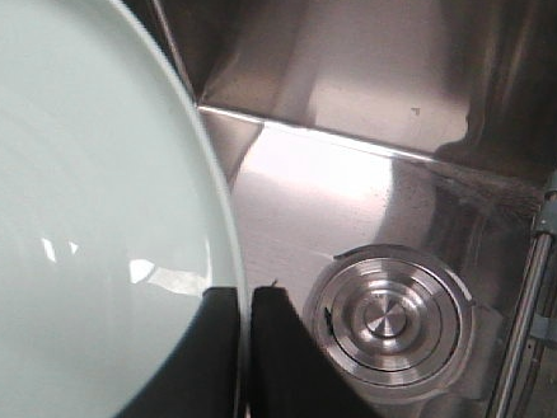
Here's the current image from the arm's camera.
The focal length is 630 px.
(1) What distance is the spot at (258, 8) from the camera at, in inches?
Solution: About 22.2 inches.
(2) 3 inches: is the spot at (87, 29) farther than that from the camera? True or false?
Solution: True.
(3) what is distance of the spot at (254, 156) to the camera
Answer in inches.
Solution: About 25.7 inches.
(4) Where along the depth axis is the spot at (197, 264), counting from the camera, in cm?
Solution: About 15.3 centimeters.
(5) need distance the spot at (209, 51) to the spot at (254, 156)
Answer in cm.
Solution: About 11.8 centimeters.
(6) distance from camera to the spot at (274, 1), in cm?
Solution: About 55.0 centimeters.
